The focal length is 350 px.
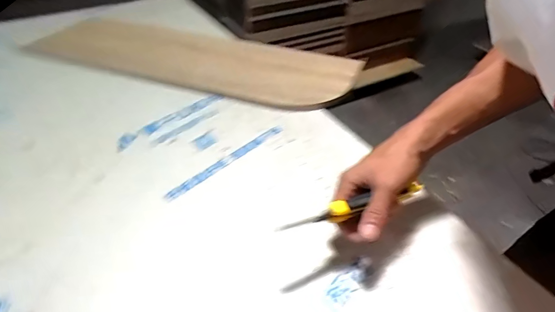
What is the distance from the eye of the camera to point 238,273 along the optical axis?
41.6 cm

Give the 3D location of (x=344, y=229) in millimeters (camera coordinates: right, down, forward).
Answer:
(75, 82, 384)

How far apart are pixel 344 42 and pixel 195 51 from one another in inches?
57.74

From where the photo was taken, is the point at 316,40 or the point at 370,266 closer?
the point at 370,266

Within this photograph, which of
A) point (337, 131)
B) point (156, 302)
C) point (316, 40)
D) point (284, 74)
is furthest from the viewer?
point (316, 40)

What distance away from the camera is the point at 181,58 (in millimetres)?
780

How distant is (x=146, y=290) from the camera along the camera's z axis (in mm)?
375

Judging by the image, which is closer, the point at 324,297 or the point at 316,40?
the point at 324,297

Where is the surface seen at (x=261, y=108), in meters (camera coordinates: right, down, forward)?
(-0.029, -0.089, 0.643)

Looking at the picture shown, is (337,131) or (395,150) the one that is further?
(337,131)

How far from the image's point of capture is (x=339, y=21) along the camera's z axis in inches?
77.70

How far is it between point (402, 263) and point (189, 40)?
0.715 m

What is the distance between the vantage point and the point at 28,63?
746 mm

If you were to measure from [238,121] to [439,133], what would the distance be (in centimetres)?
34.9

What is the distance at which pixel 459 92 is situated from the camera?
15.50 inches

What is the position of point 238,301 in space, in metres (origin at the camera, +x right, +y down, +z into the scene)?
(-0.042, 0.160, 0.379)

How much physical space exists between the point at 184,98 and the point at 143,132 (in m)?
0.115

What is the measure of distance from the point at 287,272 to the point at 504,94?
314mm

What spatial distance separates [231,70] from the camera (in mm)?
738

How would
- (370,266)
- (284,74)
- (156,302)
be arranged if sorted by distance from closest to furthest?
(156,302), (370,266), (284,74)

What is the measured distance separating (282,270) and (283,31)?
164.4 centimetres

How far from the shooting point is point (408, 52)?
251.3cm

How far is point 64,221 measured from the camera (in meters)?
0.459
